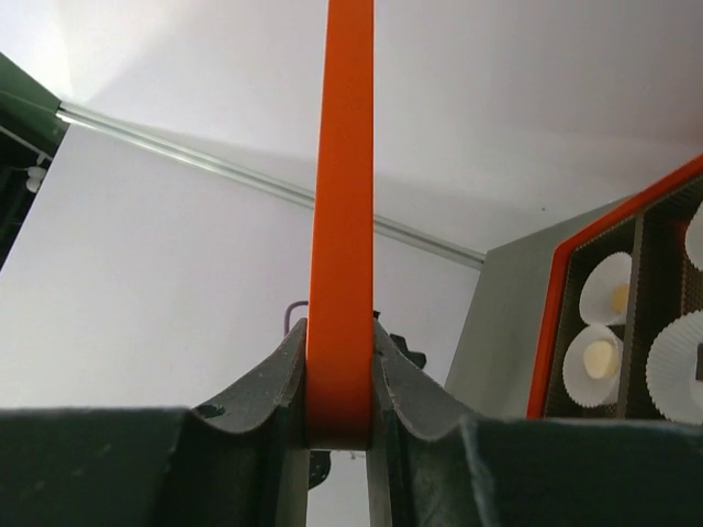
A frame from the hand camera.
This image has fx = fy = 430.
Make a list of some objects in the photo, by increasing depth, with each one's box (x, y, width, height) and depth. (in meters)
white paper cup: [646, 311, 57, 114]; 0.294 m
white paper cup: [684, 204, 19, 66]; 0.321 m
orange compartment box: [527, 156, 176, 263]; 0.354 m
white paper cup: [562, 325, 61, 83]; 0.376 m
beige round candy: [583, 340, 37, 40]; 0.383 m
beige round candy: [610, 283, 19, 31]; 0.393 m
white paper cup: [579, 253, 53, 72]; 0.411 m

